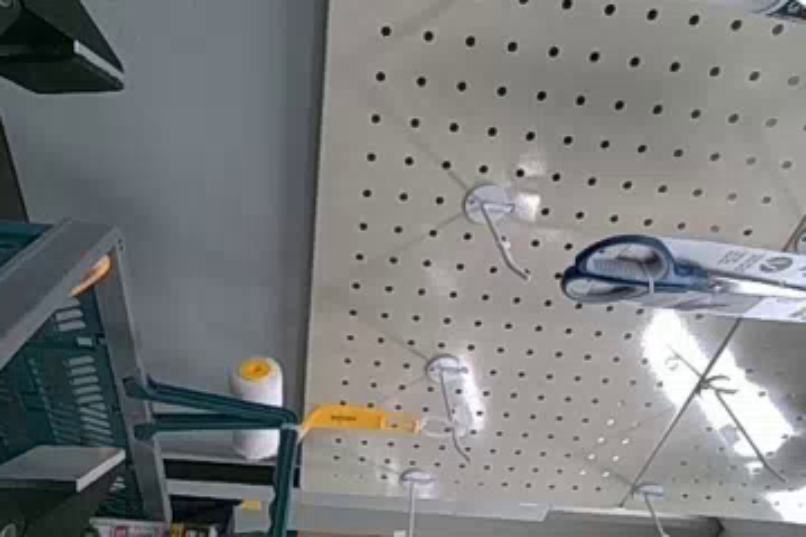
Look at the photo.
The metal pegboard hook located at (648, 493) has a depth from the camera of 0.583 m.
